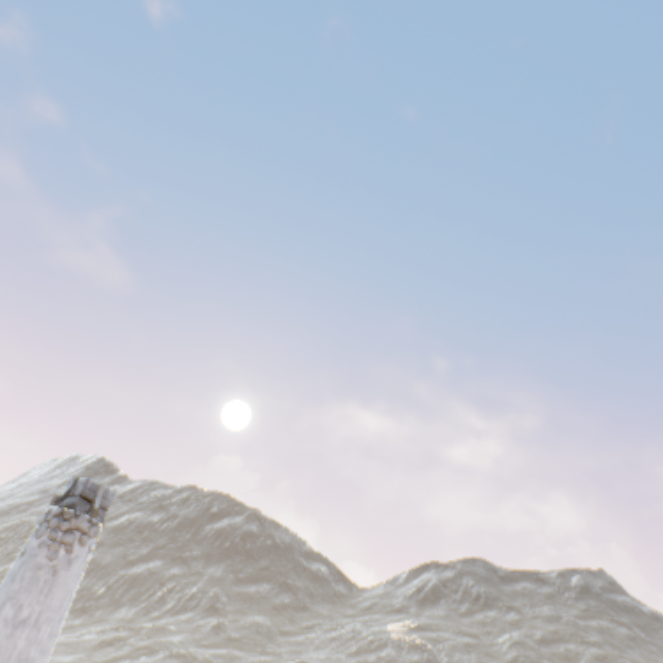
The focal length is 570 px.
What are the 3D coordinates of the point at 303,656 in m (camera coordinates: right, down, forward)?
(-3.50, 40.12, 75.85)

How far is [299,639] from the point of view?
83.6 meters

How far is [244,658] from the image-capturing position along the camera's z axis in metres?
73.9

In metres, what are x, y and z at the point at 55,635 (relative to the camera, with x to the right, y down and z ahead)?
(-3.10, 3.38, 6.82)

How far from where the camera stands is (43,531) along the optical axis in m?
7.11

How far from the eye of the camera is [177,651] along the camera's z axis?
68.8 meters

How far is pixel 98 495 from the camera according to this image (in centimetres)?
757

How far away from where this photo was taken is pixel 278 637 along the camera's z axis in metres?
83.0

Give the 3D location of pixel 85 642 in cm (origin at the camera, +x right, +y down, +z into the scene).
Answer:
(-2928, 3659, 7231)

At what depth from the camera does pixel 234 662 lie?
7174cm

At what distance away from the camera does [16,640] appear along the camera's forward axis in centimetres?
644

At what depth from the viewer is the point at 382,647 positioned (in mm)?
77816
